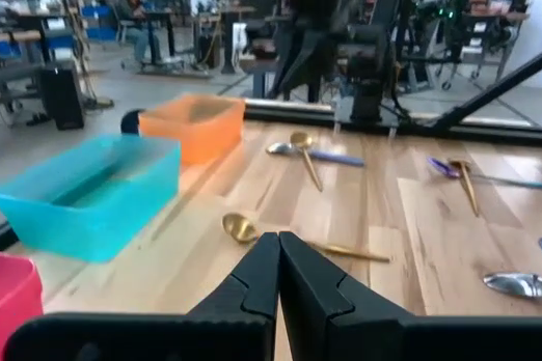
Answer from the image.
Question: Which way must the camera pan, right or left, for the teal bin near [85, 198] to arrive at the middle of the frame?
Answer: left

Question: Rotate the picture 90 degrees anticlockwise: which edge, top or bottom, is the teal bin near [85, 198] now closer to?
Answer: bottom

